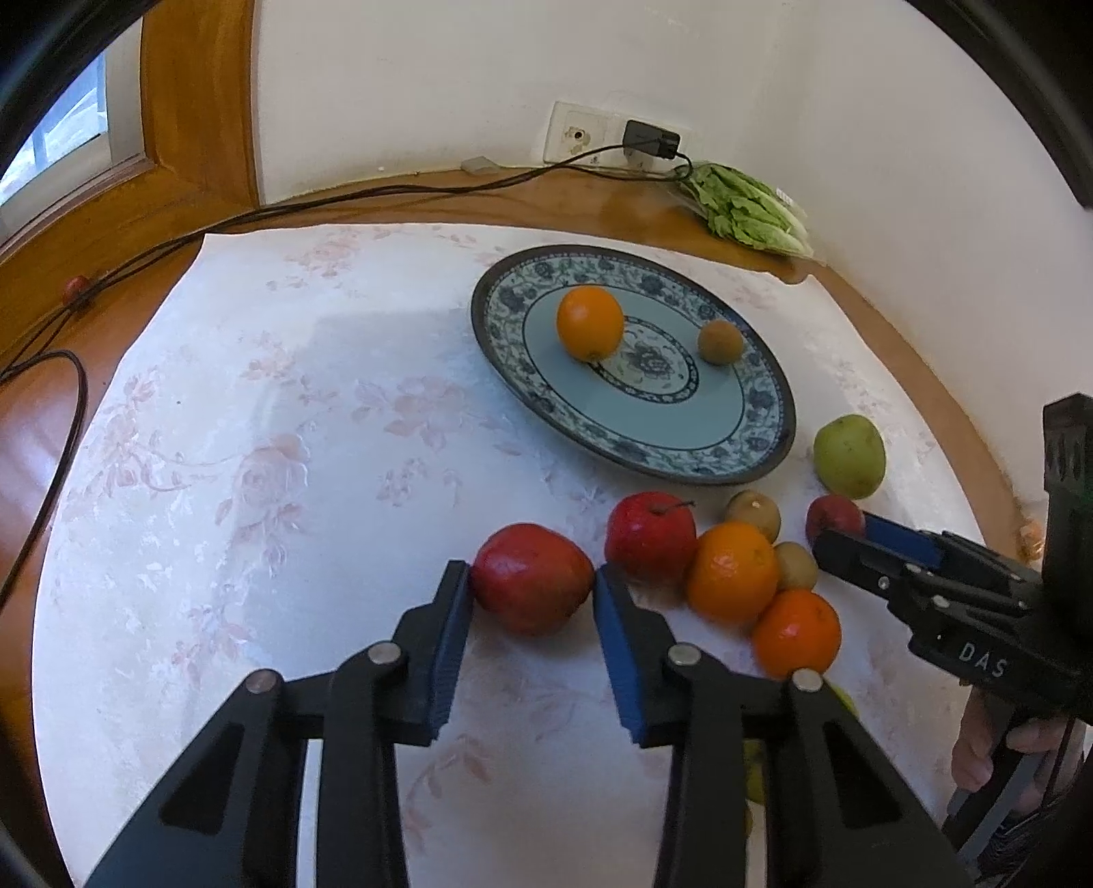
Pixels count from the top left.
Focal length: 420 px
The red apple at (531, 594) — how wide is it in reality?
3.2 centimetres
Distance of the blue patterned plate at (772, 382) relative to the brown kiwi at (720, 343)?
4.0 centimetres
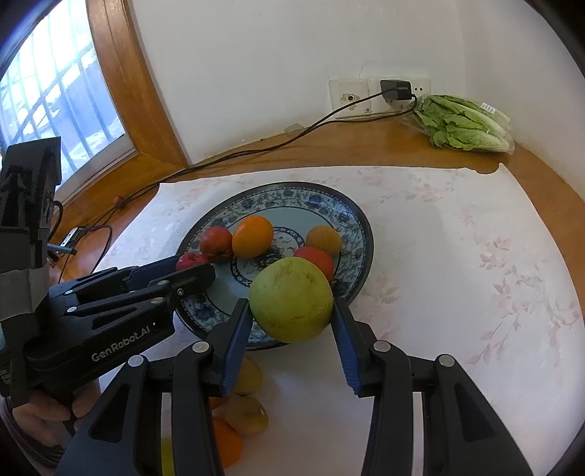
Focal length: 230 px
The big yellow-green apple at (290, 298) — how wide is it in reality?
4.0 centimetres
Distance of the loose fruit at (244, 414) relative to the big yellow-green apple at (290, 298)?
7.3 centimetres
